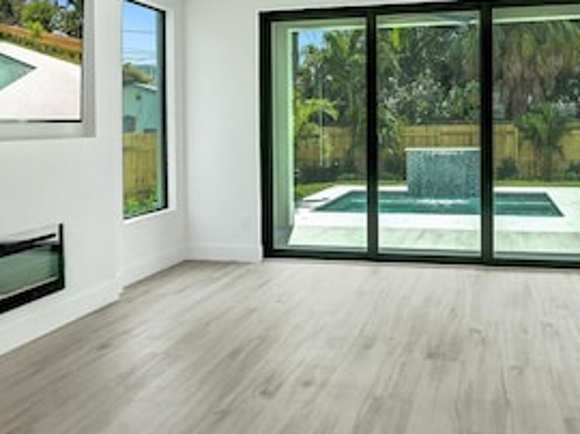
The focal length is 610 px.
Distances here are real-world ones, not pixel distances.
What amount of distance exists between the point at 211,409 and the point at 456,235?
329 centimetres

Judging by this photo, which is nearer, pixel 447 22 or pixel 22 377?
pixel 22 377

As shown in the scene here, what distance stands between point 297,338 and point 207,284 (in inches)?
62.3

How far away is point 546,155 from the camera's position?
524cm

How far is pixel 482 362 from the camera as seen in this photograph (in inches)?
134

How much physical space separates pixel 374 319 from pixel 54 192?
228 centimetres

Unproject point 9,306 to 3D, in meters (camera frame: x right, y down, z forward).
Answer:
(-1.61, 0.48, 3.99)

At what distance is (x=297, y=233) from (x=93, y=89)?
2.49 m

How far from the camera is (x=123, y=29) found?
17.1 feet

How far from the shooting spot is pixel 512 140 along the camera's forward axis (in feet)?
17.4

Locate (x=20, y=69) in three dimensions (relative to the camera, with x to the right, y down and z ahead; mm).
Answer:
(-1596, -918, 3860)

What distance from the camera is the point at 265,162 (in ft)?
19.9

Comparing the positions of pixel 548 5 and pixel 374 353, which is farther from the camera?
pixel 548 5

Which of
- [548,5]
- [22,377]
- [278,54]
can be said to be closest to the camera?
[22,377]

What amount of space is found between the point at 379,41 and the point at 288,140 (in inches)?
52.4

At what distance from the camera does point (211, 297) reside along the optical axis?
4962 mm

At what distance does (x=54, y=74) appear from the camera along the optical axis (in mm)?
4131

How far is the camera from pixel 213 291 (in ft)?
16.9

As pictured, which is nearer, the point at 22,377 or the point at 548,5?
the point at 22,377

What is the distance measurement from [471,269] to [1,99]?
388 cm

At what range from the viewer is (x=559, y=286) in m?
4.80

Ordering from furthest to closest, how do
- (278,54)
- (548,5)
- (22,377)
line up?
1. (278,54)
2. (548,5)
3. (22,377)

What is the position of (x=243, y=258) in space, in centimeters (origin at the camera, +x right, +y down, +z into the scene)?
(-40, 36, 620)
